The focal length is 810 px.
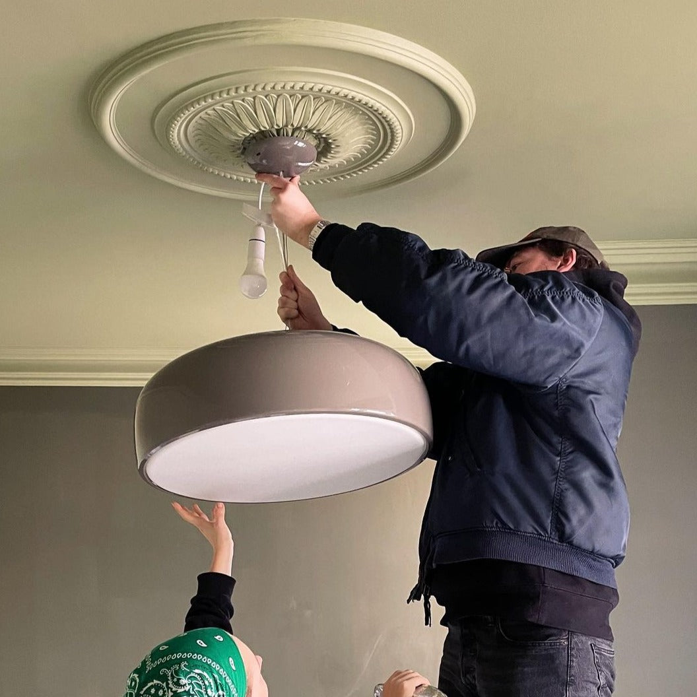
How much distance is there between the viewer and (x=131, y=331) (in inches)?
93.9

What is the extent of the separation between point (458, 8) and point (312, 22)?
0.62 feet

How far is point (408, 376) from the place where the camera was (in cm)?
91

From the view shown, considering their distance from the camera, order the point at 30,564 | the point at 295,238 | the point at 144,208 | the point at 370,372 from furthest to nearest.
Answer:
1. the point at 30,564
2. the point at 144,208
3. the point at 295,238
4. the point at 370,372

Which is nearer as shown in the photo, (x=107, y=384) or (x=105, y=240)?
(x=105, y=240)

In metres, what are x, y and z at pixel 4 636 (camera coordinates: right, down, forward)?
(-1.08, 0.90, 2.55)

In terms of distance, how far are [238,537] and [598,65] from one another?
1.91m

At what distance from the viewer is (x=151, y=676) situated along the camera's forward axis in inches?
45.8

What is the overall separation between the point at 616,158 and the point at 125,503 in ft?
6.31

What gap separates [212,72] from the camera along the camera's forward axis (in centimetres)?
115

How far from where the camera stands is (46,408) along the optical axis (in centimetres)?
276

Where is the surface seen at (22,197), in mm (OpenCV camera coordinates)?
(-619, -288, 1547)

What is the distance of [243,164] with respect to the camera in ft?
4.50

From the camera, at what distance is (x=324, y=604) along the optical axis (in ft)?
8.27

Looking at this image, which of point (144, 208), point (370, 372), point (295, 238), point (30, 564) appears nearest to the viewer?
point (370, 372)

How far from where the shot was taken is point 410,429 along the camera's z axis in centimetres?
90

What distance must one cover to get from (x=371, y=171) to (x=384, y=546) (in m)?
1.48

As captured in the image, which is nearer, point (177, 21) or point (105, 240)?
point (177, 21)

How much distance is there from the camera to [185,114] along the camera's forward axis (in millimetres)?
1229

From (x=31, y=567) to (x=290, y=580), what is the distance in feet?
2.73

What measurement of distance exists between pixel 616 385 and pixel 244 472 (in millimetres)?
483

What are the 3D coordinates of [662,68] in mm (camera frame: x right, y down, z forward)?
(443, -394, 1148)
